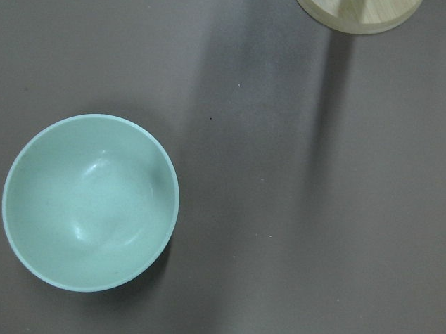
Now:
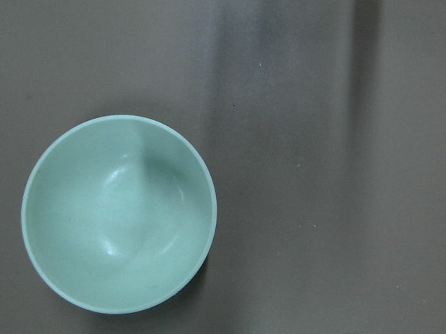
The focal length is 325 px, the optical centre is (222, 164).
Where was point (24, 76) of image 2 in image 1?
[24, 70]
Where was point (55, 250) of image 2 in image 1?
[30, 229]
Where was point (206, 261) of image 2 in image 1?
[165, 255]
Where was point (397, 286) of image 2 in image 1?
[338, 300]
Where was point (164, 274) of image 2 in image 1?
[126, 263]
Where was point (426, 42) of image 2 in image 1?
[390, 83]
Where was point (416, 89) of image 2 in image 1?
[375, 124]
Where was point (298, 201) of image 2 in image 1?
[258, 212]
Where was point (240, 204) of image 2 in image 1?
[205, 209]
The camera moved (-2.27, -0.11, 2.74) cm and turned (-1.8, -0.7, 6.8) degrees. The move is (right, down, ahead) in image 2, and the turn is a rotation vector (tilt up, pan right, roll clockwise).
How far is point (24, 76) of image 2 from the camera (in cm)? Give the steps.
Match in image 1: (24, 70)
Lens distortion: small
Corrected for the turn = (24, 70) rotated by (1.8, 0.7, -6.8) degrees = (17, 84)
Parallax in y = 84 - 76 = 8 px, too small to triangulate
Depth by eye ≈ 28.5 cm
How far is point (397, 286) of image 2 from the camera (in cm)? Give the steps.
Match in image 1: (338, 300)
Lens distortion: small
Corrected for the turn = (338, 300) rotated by (1.8, 0.7, -6.8) degrees = (356, 274)
Parallax in x = 356 - 397 = -41 px
Pixels from centre = 356 - 222 = 134 px
Depth = (focal length × move right - pixels from centre × move ahead) / parallax = (325 × (-2.27) - 134 × 2.74) / (-41) = (-737.75 - 367.16) / (-41) = -1104.91 / (-41) = 26.9 cm
